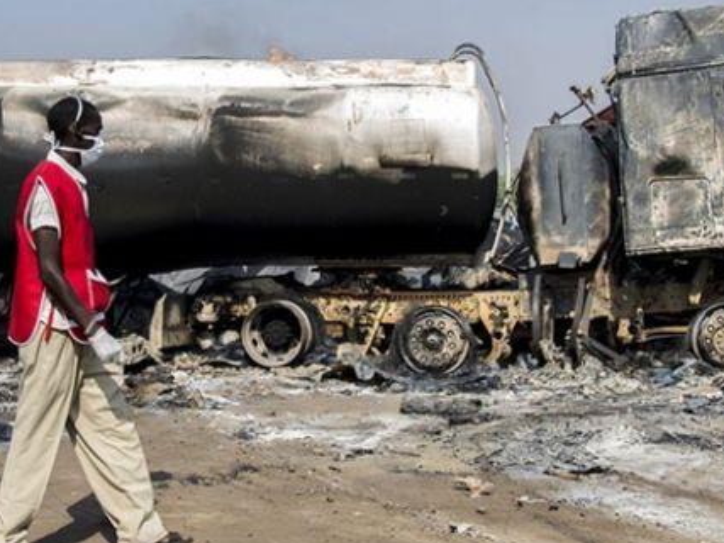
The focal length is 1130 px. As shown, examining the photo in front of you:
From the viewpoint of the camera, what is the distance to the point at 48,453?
13.1ft

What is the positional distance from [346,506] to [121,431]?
125 centimetres

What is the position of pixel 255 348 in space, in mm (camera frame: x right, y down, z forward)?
(-947, 684, 10031)

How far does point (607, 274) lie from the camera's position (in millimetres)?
10035

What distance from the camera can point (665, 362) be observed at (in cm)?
974

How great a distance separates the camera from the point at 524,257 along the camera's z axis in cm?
1082

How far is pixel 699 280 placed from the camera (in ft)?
32.3

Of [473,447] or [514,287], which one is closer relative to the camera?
[473,447]

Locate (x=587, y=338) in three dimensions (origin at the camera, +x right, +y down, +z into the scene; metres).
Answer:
(1.95, 0.58, 9.89)

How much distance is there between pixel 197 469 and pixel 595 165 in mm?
5590

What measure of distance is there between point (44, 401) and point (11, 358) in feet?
22.7

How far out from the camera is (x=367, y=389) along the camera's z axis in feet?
29.8

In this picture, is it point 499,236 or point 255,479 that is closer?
point 255,479

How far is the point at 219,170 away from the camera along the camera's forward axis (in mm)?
9405

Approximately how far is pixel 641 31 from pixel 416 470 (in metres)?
5.63

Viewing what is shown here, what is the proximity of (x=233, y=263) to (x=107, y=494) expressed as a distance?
5.99m

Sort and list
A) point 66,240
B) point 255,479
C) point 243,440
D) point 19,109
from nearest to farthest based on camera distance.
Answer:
point 66,240
point 255,479
point 243,440
point 19,109

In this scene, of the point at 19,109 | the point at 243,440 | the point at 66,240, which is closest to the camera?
the point at 66,240

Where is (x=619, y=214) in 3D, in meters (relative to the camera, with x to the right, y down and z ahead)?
(2.23, -0.49, 9.90)

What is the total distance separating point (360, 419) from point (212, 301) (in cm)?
300

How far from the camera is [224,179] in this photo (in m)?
9.41

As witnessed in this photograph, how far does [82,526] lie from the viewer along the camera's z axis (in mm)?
4592

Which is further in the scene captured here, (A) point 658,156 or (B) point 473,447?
(A) point 658,156
